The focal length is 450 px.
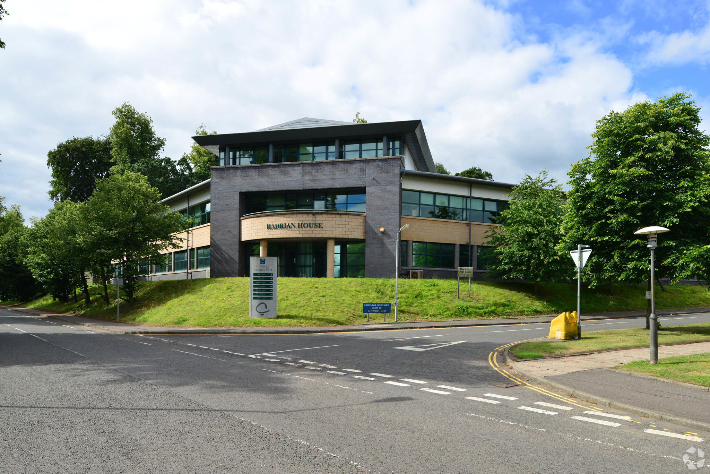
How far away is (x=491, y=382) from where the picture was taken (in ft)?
30.6

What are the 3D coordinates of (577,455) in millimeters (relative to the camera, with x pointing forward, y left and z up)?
(5129, -2559, -2514)

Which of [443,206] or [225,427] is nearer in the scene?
[225,427]

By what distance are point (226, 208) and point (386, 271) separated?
15.1m

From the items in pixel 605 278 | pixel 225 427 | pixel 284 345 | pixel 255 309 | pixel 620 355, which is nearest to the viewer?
pixel 225 427

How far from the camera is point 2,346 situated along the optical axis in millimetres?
15234

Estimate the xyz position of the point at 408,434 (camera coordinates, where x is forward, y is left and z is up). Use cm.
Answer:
(581, -70, -257)

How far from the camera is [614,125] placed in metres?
19.3

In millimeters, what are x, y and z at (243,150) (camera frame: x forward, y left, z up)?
(39812, 9910, 7699)

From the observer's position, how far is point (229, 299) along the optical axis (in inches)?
1102

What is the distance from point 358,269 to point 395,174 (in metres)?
8.23

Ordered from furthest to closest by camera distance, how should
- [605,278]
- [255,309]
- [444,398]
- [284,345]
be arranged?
[255,309], [605,278], [284,345], [444,398]

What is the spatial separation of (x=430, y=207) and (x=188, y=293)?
66.6 ft

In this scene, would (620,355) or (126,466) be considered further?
(620,355)

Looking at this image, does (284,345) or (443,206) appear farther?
(443,206)

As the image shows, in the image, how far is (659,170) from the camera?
18.7 meters

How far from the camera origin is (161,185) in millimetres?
56562

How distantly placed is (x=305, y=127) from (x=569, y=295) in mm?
25802

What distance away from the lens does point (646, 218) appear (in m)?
18.4

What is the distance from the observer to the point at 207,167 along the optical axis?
60.0 meters

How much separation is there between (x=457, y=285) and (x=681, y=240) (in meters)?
16.2

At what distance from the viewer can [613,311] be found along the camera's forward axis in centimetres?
3331

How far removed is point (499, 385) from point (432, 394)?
5.68 feet
